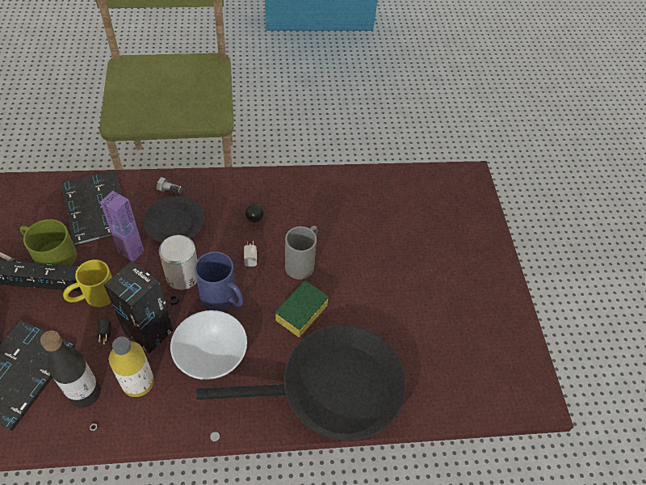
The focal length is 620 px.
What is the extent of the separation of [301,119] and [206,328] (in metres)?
1.667

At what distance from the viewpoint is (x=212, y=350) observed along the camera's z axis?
127.6cm

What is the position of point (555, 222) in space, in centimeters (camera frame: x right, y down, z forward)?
(94.7, -8.0, 251.9)

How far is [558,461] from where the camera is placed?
6.395 feet

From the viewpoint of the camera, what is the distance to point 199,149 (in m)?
2.636

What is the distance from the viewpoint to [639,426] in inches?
80.02

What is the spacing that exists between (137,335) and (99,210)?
38.2 centimetres

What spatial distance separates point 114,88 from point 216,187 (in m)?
0.867

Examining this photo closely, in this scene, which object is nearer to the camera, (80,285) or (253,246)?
(80,285)

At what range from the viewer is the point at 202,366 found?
125.3 centimetres

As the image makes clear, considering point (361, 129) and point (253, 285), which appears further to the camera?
point (361, 129)

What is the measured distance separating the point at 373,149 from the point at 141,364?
1769 millimetres

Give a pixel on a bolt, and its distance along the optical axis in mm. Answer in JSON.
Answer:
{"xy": [168, 186], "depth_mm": 1498}

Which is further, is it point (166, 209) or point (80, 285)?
point (166, 209)

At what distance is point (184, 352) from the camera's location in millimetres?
1257

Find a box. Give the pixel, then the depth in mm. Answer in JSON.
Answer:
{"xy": [140, 306], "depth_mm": 1136}

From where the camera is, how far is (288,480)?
6.119ft

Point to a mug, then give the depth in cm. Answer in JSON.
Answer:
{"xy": [91, 276], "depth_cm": 133.1}

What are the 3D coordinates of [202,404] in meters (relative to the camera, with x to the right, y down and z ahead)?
(-0.236, 0.316, 1.212)

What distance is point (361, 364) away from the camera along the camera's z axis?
50.32 inches
